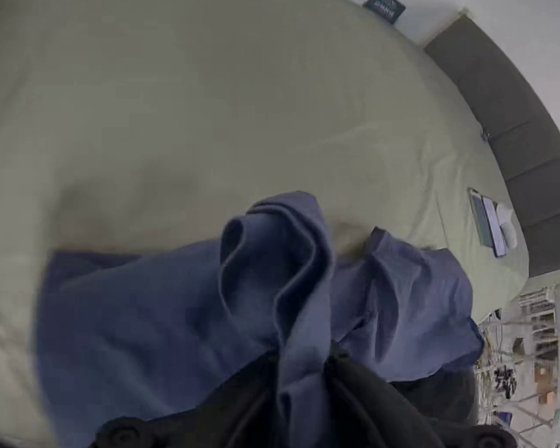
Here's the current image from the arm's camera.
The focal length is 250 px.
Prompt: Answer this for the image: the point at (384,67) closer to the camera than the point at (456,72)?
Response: yep

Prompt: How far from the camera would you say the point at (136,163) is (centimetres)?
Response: 16.6 centimetres

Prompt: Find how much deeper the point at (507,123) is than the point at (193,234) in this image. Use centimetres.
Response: 37.8 centimetres

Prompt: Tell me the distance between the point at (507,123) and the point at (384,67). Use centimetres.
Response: 53.7 centimetres

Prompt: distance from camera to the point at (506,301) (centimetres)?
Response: 40.7 centimetres

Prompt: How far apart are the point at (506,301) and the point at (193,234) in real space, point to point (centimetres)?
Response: 68.2 centimetres

